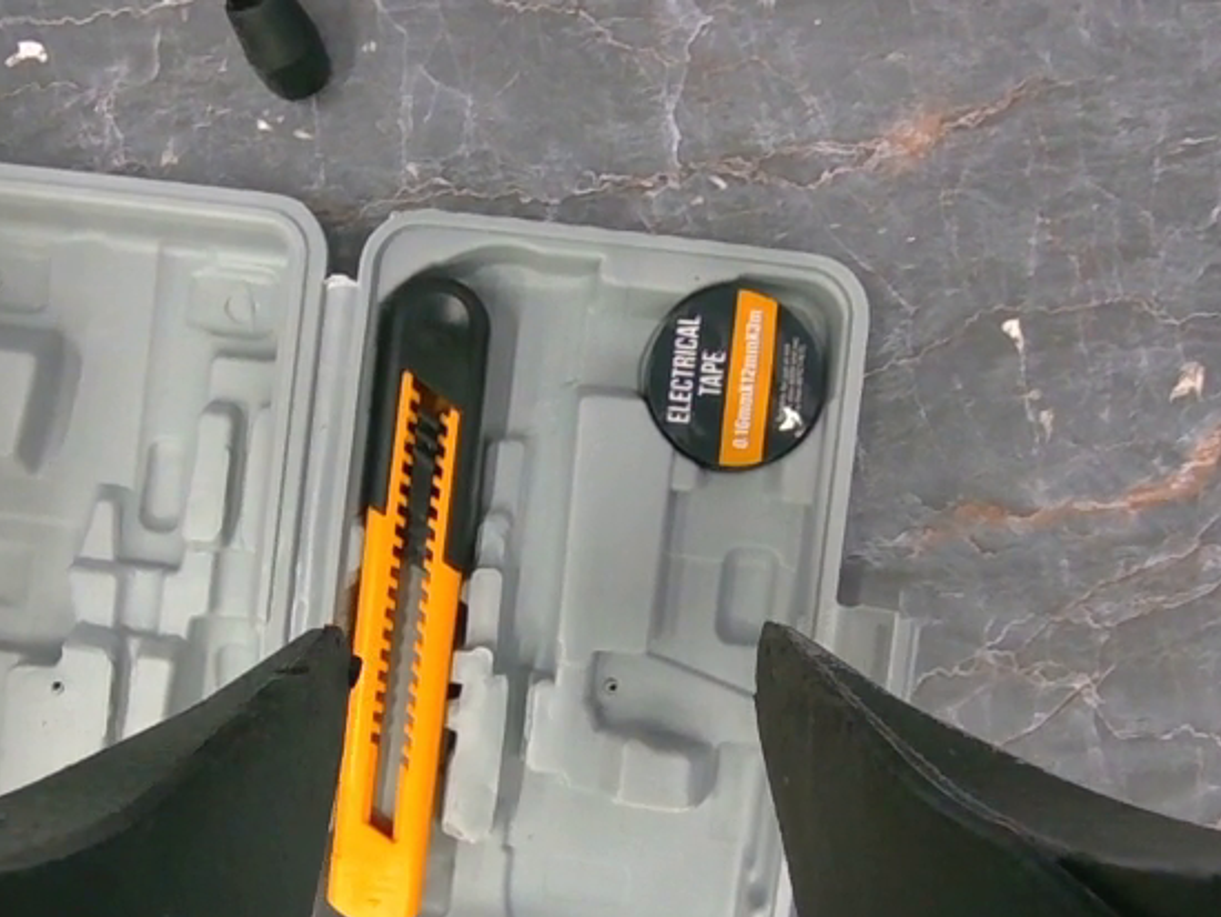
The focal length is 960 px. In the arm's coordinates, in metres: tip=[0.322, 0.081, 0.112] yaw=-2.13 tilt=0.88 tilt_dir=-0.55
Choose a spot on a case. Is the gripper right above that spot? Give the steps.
Case: at (89, 371)
Where the gripper would land: (561, 604)
Offset right in the picture ≈ -0.120 m
Offset up in the picture ≈ 0.060 m
Picture right, in the arm's axes = (cos(yaw), sin(yaw)) = (cos(-2.13), sin(-2.13)) = (-0.531, -0.848)
Picture up, in the arm's axes = (-sin(yaw), cos(yaw)) = (0.848, -0.531)
Move = offset right * picture right + offset up * picture up = -0.120 * (-0.531, -0.848) + 0.060 * (0.848, -0.531) = (0.115, 0.070) m
Target = tip + move = (0.322, 0.081) + (0.115, 0.070) = (0.437, 0.151) m
Length of the move = sqrt(0.115^2 + 0.070^2) = 0.135 m
Lined up (within 0.02 m)? 0.135 >= 0.02, so no
